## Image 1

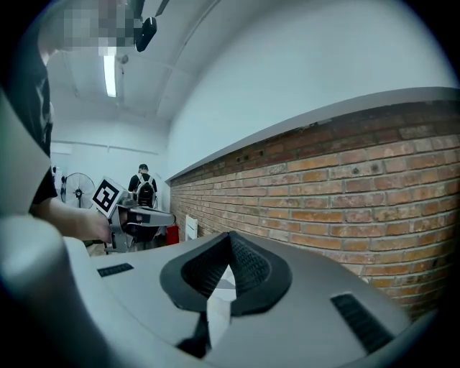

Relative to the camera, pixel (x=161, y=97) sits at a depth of 1.787m.
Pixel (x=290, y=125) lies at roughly 0.417m from the camera.
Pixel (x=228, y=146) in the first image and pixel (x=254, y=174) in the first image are 0.234m apart.
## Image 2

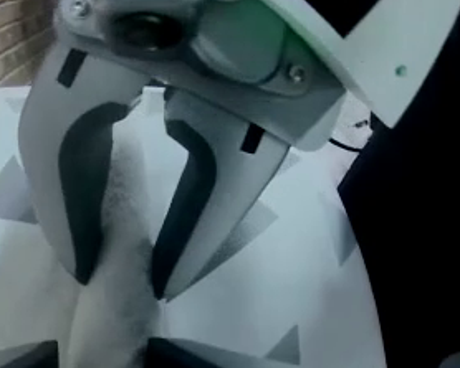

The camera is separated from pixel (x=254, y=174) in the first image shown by 0.664m.
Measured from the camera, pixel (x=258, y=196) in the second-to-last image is 0.628m away.
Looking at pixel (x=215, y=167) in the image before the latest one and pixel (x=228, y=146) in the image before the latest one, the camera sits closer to pixel (x=228, y=146) in the image before the latest one.
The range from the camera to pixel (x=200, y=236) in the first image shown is 1.126m.
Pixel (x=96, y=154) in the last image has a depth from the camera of 0.107m.
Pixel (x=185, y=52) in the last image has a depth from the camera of 0.072m.
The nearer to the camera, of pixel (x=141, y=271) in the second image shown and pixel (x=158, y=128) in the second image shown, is pixel (x=141, y=271) in the second image shown.
